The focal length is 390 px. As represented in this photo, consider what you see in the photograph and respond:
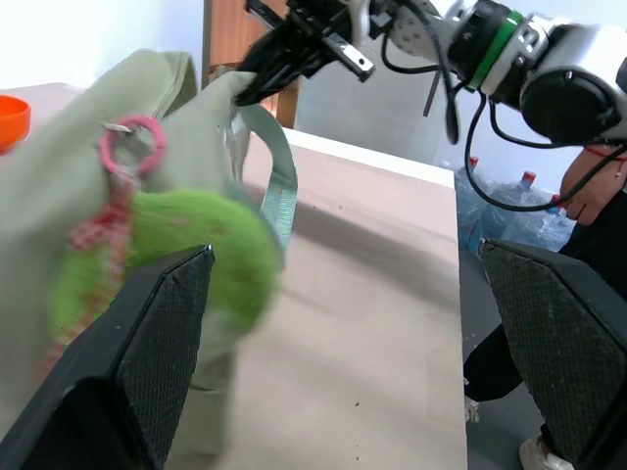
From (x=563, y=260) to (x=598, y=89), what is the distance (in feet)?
0.836

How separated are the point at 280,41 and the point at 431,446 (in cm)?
29.0

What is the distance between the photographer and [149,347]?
0.065m

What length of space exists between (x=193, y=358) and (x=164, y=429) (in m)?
0.018

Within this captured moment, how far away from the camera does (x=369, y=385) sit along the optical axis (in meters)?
0.258

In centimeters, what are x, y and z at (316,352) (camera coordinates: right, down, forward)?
(0.2, 8.4, 27.5)

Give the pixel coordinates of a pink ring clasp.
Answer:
[132, 147]

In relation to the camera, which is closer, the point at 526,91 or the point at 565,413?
the point at 565,413

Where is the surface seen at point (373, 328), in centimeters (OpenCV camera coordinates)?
(4.7, 7.5, 30.5)

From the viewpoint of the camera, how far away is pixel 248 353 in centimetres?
26.3

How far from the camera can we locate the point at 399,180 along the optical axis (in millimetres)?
606

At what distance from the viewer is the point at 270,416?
22.7 centimetres

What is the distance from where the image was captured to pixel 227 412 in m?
0.225

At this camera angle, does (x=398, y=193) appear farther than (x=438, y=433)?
Yes

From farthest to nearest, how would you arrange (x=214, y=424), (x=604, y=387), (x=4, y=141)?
1. (x=4, y=141)
2. (x=214, y=424)
3. (x=604, y=387)

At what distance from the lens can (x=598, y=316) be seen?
2.47 inches

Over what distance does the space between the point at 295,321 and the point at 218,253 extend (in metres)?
0.191

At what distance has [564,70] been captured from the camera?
10.39 inches
